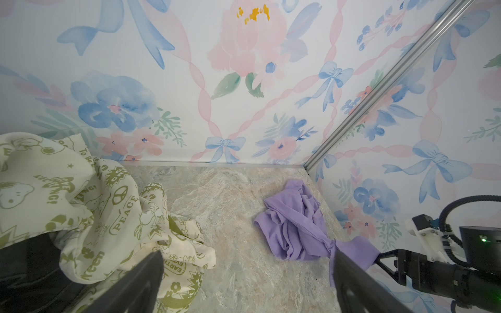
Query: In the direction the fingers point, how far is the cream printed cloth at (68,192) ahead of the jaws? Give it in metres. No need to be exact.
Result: The gripper's remaining advance to be level with the cream printed cloth at (68,192) is 0.12 m.
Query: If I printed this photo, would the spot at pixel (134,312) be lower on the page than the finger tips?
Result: Yes.
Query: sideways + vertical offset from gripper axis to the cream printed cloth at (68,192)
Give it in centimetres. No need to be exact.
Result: To line the gripper up with the cream printed cloth at (68,192) in its own frame, it should move 22 cm to the left and 4 cm down.
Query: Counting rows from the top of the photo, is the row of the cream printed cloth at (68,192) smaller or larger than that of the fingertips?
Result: The row number is smaller for the cream printed cloth at (68,192).
